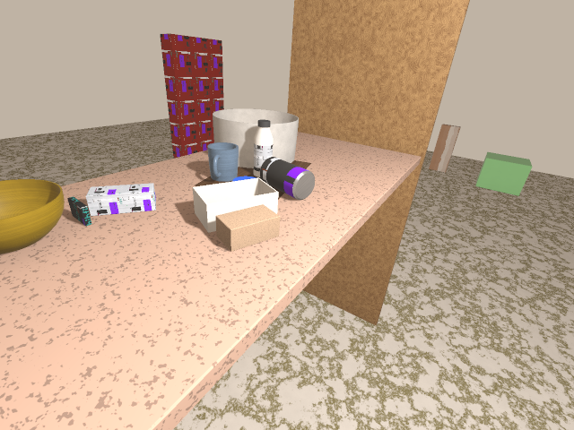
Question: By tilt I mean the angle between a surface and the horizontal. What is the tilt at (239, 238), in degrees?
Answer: 90

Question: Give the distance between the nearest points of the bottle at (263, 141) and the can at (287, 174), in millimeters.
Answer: 33

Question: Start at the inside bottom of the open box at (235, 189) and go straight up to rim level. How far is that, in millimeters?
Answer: 51

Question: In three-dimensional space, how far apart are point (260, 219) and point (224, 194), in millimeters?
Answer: 139

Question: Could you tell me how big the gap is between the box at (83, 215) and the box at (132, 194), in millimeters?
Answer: 11

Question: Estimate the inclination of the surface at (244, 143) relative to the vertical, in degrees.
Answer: 2

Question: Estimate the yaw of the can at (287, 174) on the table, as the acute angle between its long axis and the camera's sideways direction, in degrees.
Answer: 49

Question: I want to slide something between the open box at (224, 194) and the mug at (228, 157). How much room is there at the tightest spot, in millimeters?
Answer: 109

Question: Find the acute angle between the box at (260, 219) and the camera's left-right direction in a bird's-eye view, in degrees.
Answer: 37

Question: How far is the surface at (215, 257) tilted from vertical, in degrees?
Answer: 90

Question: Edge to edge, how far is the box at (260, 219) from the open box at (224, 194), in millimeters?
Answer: 9

